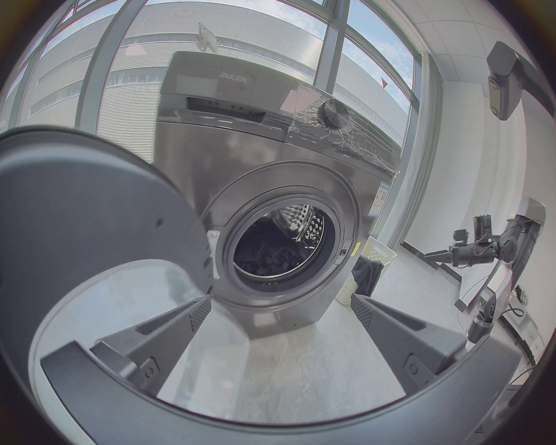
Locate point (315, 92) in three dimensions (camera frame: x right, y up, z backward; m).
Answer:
(0.068, 0.233, -0.215)

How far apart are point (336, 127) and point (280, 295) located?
0.459 metres

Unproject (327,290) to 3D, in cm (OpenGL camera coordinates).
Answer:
(18.4, -25.7, -51.9)

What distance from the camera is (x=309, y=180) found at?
0.981 feet

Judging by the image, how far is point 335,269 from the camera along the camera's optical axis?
480 millimetres

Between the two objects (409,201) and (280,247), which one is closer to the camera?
(280,247)

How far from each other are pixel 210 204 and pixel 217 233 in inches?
2.41

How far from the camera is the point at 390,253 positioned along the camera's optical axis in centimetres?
85.1

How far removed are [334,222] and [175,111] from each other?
1.299 feet

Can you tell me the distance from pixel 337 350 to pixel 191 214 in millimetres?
804

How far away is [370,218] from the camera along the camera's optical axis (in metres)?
0.419

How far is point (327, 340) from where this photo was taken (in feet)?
1.900

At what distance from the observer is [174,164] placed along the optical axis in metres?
0.197

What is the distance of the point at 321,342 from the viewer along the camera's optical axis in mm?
568

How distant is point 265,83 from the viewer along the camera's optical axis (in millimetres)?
182

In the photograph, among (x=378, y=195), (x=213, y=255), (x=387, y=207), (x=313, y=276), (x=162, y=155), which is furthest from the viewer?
(x=387, y=207)

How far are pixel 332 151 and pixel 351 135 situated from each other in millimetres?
58

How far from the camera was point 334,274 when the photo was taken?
489 millimetres

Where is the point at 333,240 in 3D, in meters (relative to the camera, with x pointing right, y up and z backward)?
(0.159, -0.054, -0.417)

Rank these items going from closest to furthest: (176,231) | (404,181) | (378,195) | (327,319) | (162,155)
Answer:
(176,231) < (162,155) < (378,195) < (327,319) < (404,181)

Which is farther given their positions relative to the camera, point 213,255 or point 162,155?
point 213,255

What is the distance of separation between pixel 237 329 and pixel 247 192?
0.479 metres

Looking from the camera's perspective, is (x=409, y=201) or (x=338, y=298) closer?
(x=338, y=298)
